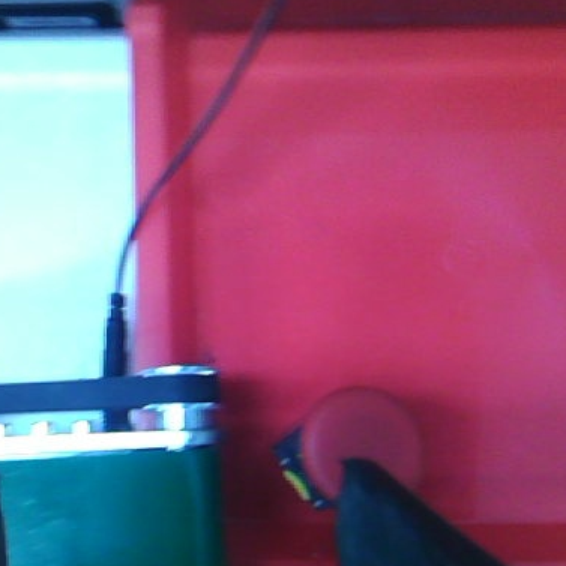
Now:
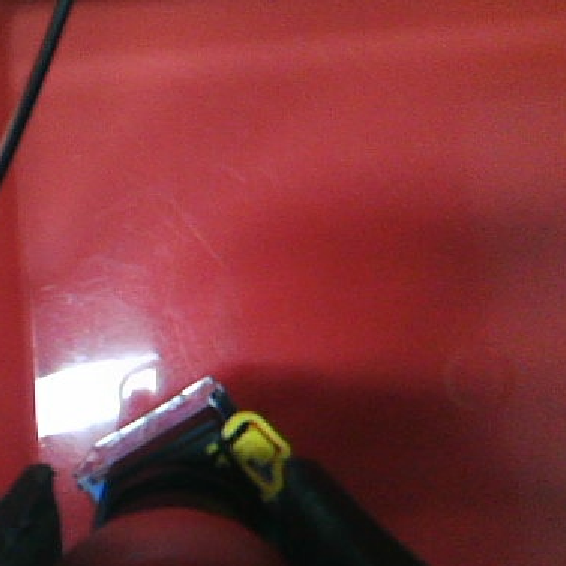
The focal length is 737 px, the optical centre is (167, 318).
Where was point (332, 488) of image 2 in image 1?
on the gripper
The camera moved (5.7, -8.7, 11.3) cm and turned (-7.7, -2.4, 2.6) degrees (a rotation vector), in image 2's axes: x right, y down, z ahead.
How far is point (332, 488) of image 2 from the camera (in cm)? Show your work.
In image 1: it moves with the camera, so can't triangulate
Estimated depth ≈ 10.4 cm
